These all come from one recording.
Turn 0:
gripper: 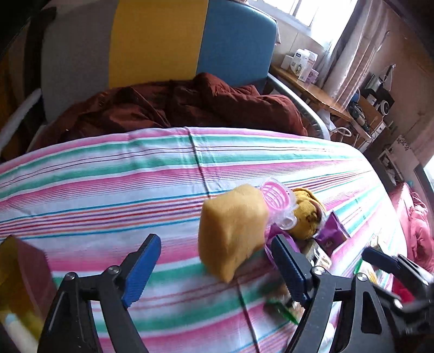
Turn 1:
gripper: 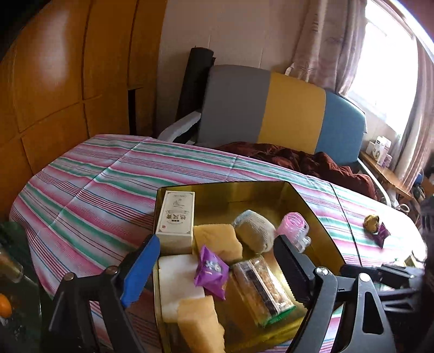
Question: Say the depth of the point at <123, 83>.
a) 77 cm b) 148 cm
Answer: a) 77 cm

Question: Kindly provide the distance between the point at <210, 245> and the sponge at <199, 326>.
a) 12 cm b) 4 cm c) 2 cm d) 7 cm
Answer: a) 12 cm

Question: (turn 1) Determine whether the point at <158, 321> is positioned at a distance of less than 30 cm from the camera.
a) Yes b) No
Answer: a) Yes

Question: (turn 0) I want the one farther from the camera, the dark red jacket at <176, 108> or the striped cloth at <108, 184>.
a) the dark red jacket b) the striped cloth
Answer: a) the dark red jacket

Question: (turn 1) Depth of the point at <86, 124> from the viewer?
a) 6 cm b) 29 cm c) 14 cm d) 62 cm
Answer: d) 62 cm

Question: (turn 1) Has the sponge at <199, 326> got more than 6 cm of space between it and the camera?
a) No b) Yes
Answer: b) Yes

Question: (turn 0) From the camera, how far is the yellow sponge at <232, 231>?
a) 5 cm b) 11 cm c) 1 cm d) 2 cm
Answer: b) 11 cm

